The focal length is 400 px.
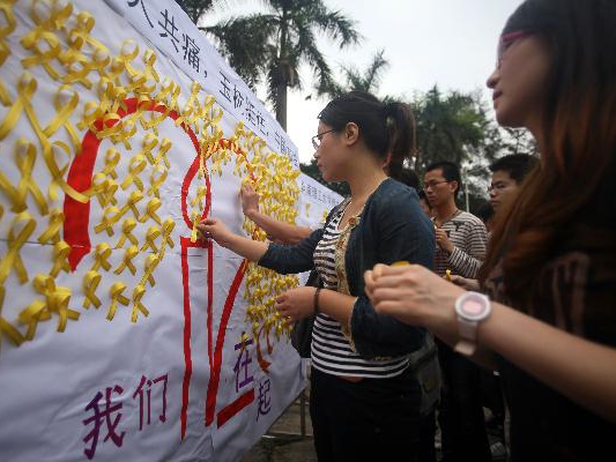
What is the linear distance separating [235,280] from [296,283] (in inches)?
39.3

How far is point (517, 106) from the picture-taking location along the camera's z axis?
0.73 metres

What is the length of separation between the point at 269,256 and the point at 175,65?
0.75 metres

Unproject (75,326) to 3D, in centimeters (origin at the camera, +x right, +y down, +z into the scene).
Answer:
(-54, 22, 92)

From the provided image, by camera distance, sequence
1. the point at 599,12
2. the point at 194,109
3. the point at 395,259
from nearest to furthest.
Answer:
1. the point at 599,12
2. the point at 395,259
3. the point at 194,109

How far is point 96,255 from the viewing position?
97cm

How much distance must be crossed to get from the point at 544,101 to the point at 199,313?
3.96 feet

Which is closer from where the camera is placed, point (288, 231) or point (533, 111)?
point (533, 111)

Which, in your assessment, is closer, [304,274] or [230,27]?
[304,274]

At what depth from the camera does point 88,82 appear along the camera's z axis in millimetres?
954

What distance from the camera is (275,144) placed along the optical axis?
2.46m

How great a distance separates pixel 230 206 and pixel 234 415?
0.87 metres

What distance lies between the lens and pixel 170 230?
1261 mm

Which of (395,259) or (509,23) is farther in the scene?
(395,259)

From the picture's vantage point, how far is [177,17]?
54.2 inches

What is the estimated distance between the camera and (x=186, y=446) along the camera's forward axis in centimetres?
134

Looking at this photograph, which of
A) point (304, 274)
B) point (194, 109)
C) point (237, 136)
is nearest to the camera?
point (194, 109)

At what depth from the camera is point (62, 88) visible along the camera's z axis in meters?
0.88

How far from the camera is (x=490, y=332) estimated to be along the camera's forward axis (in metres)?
0.58

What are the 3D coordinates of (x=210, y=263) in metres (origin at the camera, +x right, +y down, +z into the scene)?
(-0.37, 0.13, 1.54)

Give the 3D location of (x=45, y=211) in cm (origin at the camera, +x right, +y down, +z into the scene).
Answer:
(-55, -4, 84)

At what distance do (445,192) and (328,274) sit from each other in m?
1.50

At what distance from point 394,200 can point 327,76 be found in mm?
12139
